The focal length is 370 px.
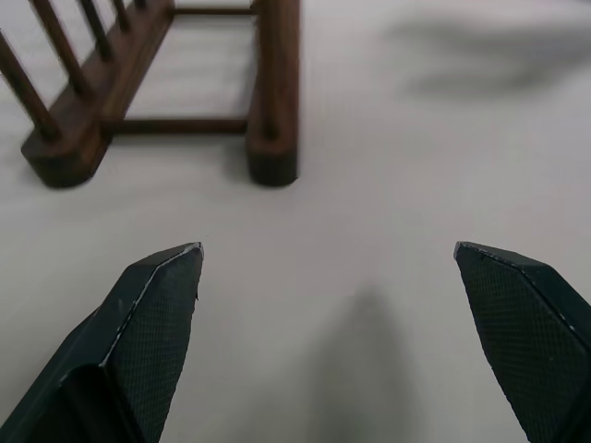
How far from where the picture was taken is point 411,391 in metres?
0.11

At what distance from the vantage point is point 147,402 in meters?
0.07

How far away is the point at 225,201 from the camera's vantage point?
156 mm

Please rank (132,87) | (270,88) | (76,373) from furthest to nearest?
(132,87)
(270,88)
(76,373)

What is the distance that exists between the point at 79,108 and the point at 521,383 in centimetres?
20.3

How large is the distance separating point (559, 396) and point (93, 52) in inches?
10.38

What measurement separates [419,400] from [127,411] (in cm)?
7.9

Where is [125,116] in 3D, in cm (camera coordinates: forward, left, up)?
(20.0, 9.3, 5.8)

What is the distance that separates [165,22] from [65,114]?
0.14m

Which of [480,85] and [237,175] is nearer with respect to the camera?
[237,175]

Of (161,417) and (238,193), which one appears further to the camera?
(238,193)

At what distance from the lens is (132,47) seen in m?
0.22

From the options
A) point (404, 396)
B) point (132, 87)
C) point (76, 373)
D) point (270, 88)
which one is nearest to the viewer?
point (76, 373)

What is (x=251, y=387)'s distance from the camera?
104 mm

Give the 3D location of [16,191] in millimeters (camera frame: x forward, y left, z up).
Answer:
(161, 123, 13)

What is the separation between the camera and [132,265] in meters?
0.08

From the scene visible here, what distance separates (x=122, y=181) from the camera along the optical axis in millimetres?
165

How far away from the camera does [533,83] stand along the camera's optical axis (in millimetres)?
216

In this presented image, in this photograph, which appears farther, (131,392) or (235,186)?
(235,186)

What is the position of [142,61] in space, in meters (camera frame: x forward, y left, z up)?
(0.230, 0.096, 0.101)

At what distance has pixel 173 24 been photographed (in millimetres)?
282

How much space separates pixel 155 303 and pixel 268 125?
10.3 cm

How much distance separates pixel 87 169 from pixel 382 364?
0.15 metres
